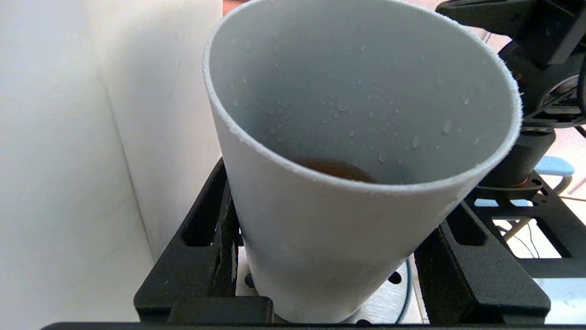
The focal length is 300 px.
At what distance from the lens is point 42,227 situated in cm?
7.4

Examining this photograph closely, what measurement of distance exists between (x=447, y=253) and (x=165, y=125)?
9.7 centimetres

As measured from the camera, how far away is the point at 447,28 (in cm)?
8.3

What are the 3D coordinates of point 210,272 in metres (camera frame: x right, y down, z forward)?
(-0.020, 0.025, 0.073)

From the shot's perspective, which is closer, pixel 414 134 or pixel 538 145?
pixel 414 134

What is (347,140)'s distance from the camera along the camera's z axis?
0.414ft

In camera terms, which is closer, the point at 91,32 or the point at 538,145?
the point at 91,32

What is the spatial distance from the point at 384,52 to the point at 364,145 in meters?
0.04

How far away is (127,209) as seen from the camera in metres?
0.09

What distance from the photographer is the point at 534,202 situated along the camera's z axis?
37.0 cm

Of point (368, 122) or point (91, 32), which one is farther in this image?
point (368, 122)

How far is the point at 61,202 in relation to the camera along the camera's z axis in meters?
0.07

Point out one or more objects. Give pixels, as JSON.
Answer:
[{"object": "little brown liquid", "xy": [336, 168]}]

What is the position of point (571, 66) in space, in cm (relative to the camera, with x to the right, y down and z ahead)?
(25.0, -9.2, 26.5)

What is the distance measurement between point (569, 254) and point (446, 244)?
1.170 ft

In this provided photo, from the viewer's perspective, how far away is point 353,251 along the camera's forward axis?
0.07 metres

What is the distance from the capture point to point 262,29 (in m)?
0.09

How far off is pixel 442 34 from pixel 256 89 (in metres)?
0.06
